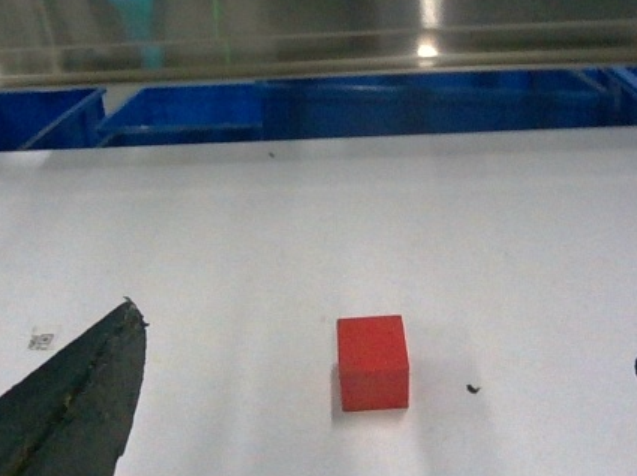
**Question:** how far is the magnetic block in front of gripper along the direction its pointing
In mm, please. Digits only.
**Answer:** 141

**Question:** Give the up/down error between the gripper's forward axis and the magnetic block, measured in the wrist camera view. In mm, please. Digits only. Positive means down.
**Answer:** +153

